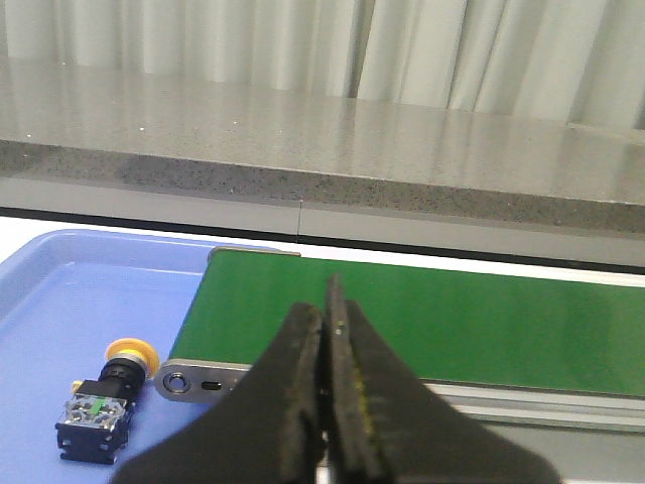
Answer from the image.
[request] Report the point-to-point distance between pixel (x=34, y=311) and the green conveyor belt at (x=423, y=318). Round it. Write numbers in words.
[reply] Thirty-three centimetres
[request] What distance is the blue tray at (x=71, y=303) from the camera at? Round it. Write numbers in words.
[reply] Forty-five centimetres
[request] the button at (x=105, y=396) further from lens than the green conveyor belt at (x=423, y=318)
Answer yes or no.
[reply] No
